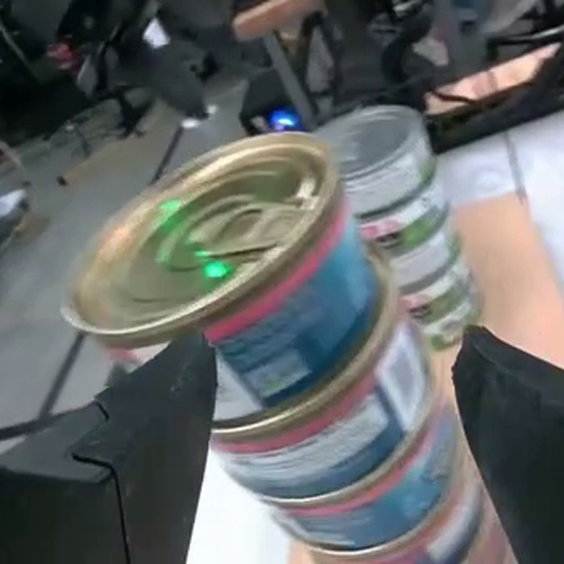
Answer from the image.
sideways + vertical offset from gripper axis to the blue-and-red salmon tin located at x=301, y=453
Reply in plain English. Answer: Aligning the claw with the blue-and-red salmon tin located at x=301, y=453 in gripper coordinates takes 0.5 cm to the left and 5.2 cm down.
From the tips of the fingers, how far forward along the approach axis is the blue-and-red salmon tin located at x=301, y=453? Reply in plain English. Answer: Ignoring sideways offset, the blue-and-red salmon tin located at x=301, y=453 is ahead of the fingertips along the tool axis by 3.6 cm.
